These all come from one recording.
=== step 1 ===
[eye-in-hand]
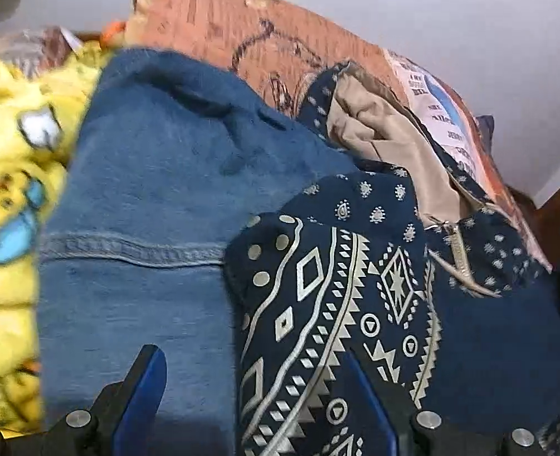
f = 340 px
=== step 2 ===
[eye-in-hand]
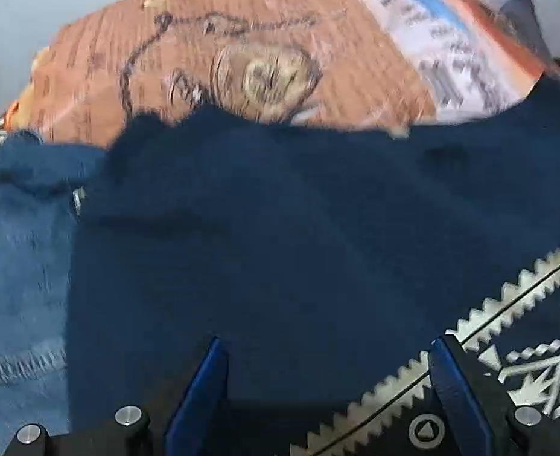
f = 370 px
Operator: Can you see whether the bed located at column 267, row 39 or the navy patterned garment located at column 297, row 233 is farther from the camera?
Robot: The bed.
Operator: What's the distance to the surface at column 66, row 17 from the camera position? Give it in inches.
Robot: 36.7 inches.
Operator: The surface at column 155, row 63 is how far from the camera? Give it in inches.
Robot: 13.0 inches.
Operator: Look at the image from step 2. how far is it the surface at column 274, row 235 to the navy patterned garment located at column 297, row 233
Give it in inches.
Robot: 0.3 inches.
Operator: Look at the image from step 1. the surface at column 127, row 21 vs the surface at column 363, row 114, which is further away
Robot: The surface at column 363, row 114.
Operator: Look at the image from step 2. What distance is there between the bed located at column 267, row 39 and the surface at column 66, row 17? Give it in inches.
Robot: 39.9 inches.
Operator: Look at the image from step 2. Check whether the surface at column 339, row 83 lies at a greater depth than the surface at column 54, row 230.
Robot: Yes.
